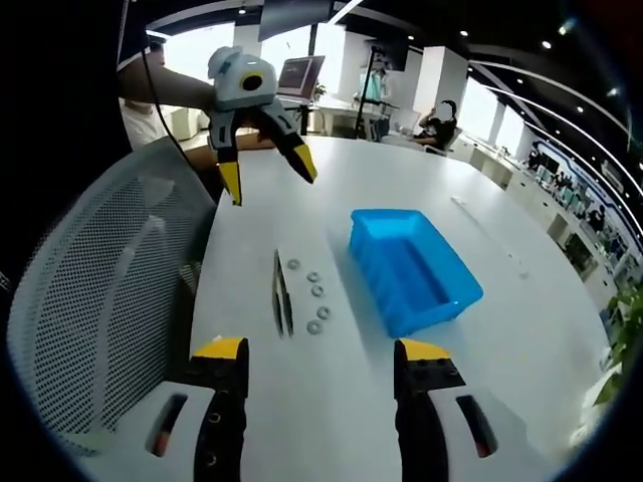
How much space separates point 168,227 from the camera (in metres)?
0.230

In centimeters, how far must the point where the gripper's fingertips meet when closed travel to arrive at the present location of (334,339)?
7.8

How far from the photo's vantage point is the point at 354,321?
0.702 ft

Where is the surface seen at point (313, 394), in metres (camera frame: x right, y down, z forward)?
(-0.008, 0.129, 0.153)

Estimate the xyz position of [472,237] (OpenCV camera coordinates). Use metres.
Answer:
(0.316, -0.019, 0.372)

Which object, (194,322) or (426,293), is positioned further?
(426,293)

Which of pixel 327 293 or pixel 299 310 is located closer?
pixel 299 310

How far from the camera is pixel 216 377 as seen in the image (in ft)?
0.212

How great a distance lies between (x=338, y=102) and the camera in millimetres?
2366

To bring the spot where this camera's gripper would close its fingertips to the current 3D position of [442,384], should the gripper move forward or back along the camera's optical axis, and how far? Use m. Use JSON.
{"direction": "back", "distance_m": 0.066}

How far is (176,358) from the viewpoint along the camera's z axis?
6.64 inches

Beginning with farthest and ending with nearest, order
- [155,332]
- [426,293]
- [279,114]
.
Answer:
1. [426,293]
2. [279,114]
3. [155,332]

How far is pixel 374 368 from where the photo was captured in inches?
6.94

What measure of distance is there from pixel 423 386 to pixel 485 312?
26.4cm

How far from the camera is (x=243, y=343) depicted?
0.315 feet

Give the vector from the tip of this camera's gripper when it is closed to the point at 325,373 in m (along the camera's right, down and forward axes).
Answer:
(-0.003, 0.054, 0.044)

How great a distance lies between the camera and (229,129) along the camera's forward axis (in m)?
0.199

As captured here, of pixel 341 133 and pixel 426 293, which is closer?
pixel 426 293

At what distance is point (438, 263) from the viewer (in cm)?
26.2

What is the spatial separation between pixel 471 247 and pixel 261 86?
0.435 m

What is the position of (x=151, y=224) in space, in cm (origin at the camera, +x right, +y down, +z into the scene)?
(-21.4, -2.7, 20.0)

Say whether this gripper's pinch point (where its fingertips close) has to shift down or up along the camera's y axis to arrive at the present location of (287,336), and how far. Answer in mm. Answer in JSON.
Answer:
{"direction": "down", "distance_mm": 27}

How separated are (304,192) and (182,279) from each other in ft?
0.891

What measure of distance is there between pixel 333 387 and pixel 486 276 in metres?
0.312

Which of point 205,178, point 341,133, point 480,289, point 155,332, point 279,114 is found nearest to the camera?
point 155,332

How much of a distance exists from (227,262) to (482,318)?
0.355 meters

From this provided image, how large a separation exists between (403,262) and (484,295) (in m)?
0.152
